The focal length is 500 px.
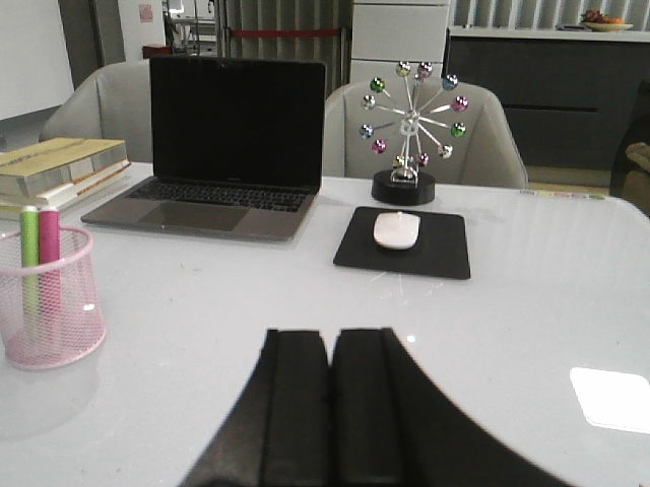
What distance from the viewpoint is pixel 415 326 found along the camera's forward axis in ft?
1.626

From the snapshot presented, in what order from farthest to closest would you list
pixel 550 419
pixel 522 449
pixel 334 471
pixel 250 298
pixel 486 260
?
pixel 486 260, pixel 250 298, pixel 550 419, pixel 522 449, pixel 334 471

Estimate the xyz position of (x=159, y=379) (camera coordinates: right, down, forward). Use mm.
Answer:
(-135, 124, 420)

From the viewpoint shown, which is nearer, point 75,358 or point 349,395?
point 349,395

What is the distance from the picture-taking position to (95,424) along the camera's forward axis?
375 mm

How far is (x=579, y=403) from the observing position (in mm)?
404

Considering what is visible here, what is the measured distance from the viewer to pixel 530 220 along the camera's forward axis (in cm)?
75.3

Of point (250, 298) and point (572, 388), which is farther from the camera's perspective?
point (250, 298)

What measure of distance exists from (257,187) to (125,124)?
59.6cm

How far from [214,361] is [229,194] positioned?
408 millimetres

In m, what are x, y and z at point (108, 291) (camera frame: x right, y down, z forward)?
(-0.232, 0.065, 0.546)

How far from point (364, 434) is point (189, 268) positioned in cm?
54.0

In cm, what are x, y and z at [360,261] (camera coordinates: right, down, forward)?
(4.7, 3.6, 61.7)

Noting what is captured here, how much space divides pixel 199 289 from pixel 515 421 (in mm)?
339

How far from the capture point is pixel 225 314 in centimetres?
51.0

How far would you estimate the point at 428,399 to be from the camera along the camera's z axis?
0.283ft

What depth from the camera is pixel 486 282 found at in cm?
57.9

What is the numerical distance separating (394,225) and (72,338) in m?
0.401

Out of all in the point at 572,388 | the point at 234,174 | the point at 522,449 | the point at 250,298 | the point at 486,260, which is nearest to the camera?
the point at 522,449

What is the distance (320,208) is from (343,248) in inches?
5.82

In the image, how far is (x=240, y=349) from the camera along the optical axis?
1.500 feet

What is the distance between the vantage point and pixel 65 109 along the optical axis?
119.9 cm

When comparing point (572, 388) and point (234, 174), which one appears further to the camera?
point (234, 174)
